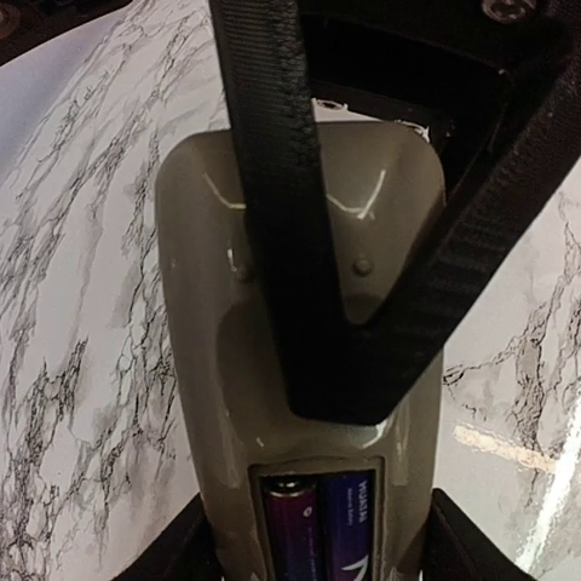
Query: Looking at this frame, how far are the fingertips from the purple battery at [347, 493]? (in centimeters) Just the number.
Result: 3.2
